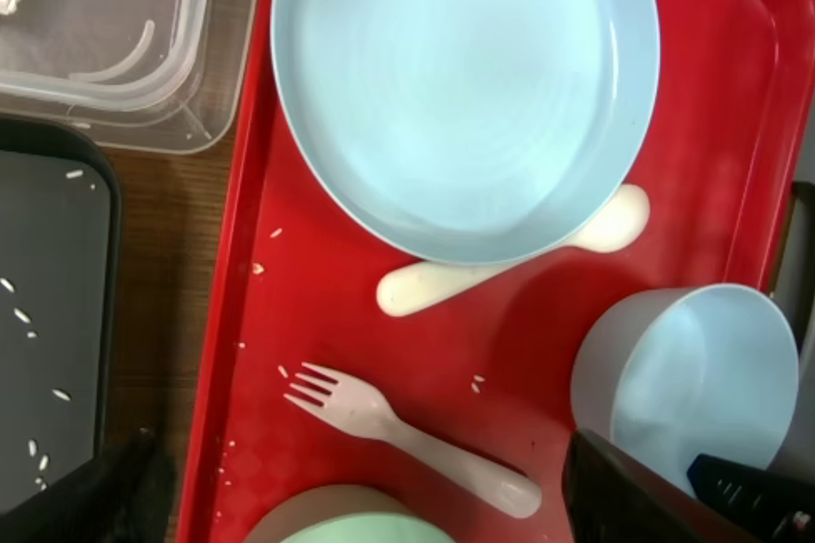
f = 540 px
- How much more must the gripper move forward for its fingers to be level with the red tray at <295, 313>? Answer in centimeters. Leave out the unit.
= 13.9
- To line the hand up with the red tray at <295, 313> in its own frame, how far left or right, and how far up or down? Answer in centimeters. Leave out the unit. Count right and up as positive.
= [-3.2, -5.4]
